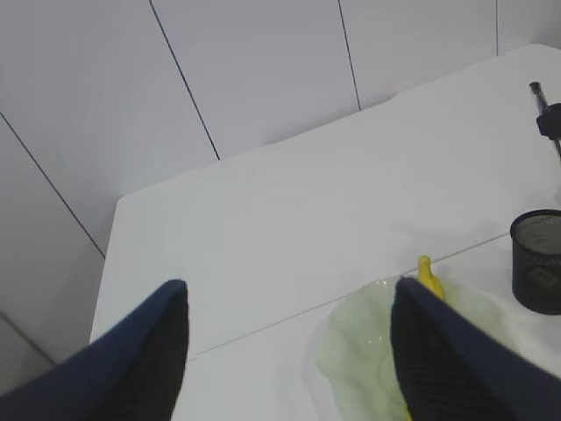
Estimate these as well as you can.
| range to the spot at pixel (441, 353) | 87 millimetres |
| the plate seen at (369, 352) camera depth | 555 millimetres |
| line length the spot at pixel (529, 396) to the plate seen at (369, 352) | 522 millimetres |
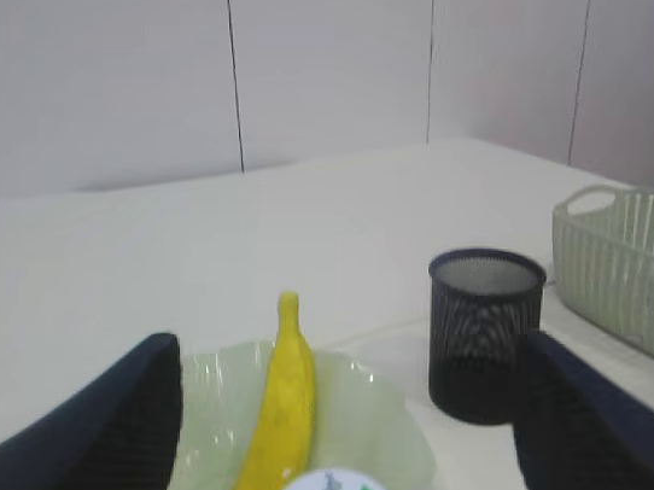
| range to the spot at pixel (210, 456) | 413 millimetres |
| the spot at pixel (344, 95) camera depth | 1108 millimetres |
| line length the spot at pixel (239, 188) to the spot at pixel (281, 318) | 584 millimetres |
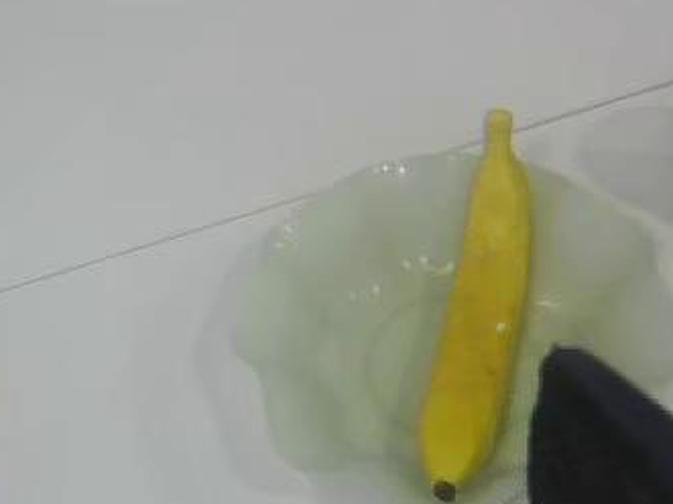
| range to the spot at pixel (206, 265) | 625 millimetres |
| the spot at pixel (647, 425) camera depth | 103 millimetres |
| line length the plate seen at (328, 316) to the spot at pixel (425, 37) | 269 millimetres |
